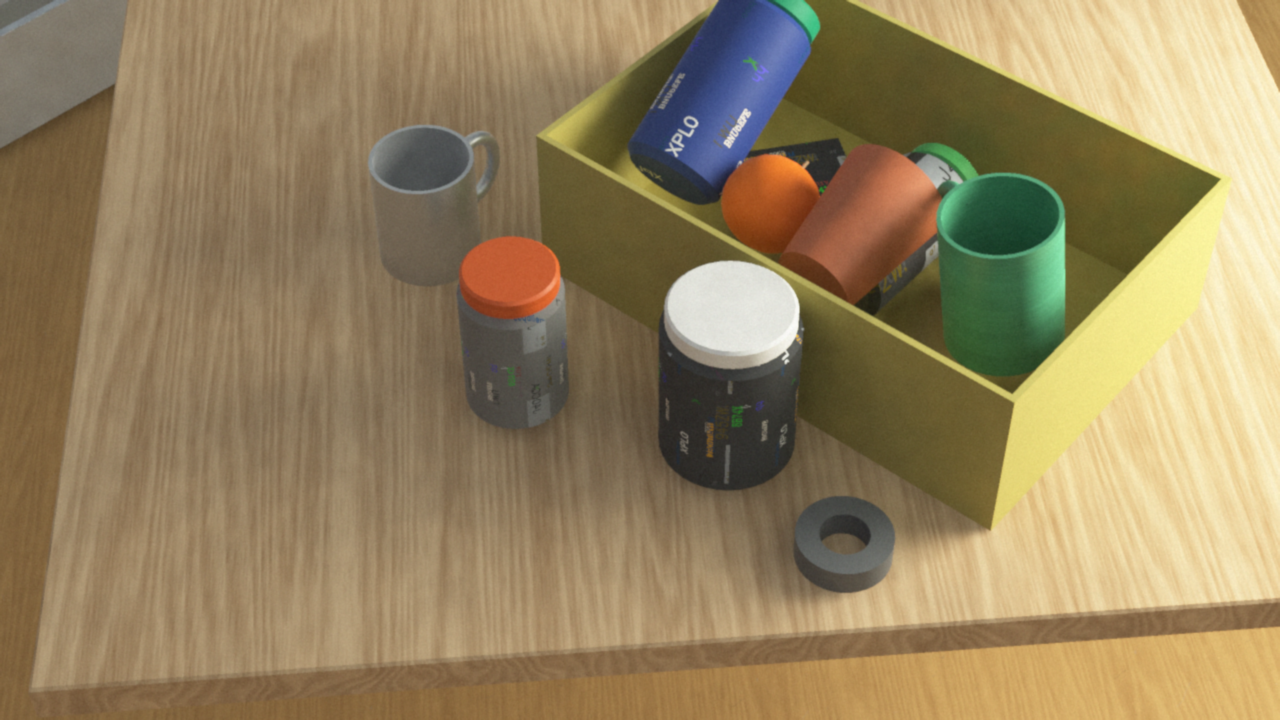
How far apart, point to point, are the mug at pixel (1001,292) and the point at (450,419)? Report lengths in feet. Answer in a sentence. Going straight from the mug at pixel (1001,292) to the point at (450,419) covers 1.2 feet.
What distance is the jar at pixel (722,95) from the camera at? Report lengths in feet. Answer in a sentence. In this image, the depth of the jar at pixel (722,95) is roughly 4.6 feet.
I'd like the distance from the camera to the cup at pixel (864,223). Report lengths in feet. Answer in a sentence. The cup at pixel (864,223) has a depth from the camera of 4.3 feet.
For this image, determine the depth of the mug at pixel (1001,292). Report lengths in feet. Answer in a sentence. The camera sees the mug at pixel (1001,292) at a depth of 4.2 feet.
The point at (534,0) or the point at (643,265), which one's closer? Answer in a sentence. Looking at the point at (643,265) and the point at (534,0), what sits nearer the lens is the point at (643,265).
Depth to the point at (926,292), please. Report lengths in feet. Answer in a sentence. In this image, the depth of the point at (926,292) is roughly 4.8 feet.
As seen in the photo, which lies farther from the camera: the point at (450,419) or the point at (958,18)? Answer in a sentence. Comparing how far the point at (450,419) and the point at (958,18) are from the camera, the farther is the point at (958,18).
